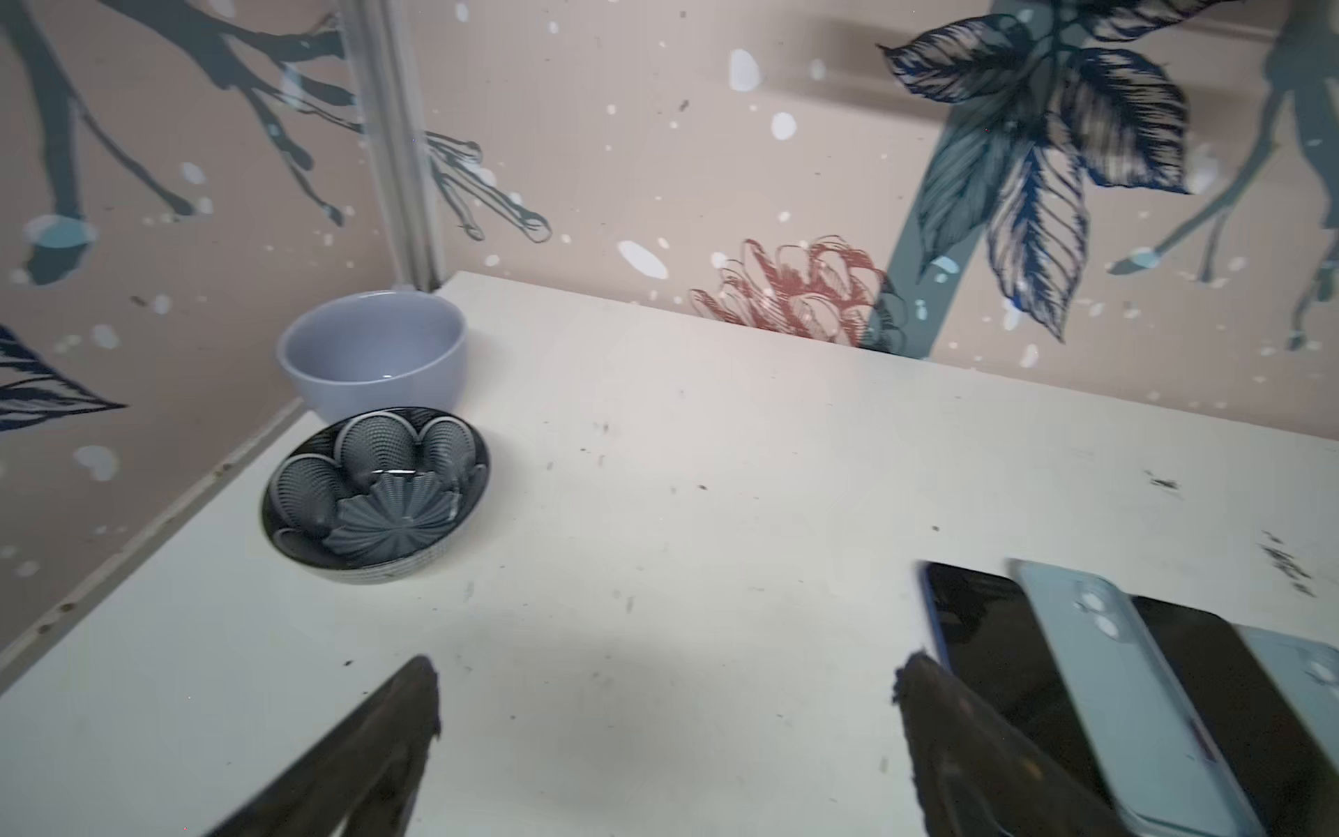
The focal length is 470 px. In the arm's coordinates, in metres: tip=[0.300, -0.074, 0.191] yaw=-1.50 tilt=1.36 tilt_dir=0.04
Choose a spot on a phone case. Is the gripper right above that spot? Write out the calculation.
Phone case: pixel (1178, 794)
Where the gripper would land: below the picture
Offset right in the picture ≈ 0.308 m
Offset up in the picture ≈ 0.031 m
Picture right, in the arm's axes = (cos(yaw), sin(yaw)) = (cos(-1.50), sin(-1.50)) = (0.071, -0.997)
Picture up, in the arm's axes = (-sin(yaw), cos(yaw)) = (0.997, 0.071)
Move = offset right × picture right + offset up × picture up = 0.308 × (0.071, -0.997) + 0.031 × (0.997, 0.071) = (0.053, -0.305) m
New position = tip + move = (0.300, -0.074) + (0.053, -0.305) = (0.353, -0.379) m
Distance to move = √(0.053² + (-0.305)²) = 0.310 m
Lined up (within 0.02 m)? 0.310 ≥ 0.02, so no
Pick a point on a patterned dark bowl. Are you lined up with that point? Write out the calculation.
Patterned dark bowl: pixel (379, 486)
Where the gripper would land: below the picture
Offset right in the picture ≈ -0.160 m
Offset up in the picture ≈ 0.169 m
Picture right, in the arm's axes = (cos(yaw), sin(yaw)) = (cos(-1.50), sin(-1.50)) = (0.071, -0.997)
Picture up, in the arm's axes = (-sin(yaw), cos(yaw)) = (0.997, 0.071)
Move = offset right × picture right + offset up × picture up = -0.160 × (0.071, -0.997) + 0.169 × (0.997, 0.071) = (0.157, 0.172) m
New position = tip + move = (0.300, -0.074) + (0.157, 0.172) = (0.457, 0.098) m
Distance to move = √(0.157² + 0.172²) = 0.233 m
Lined up (within 0.02 m)? 0.233 ≥ 0.02, so no
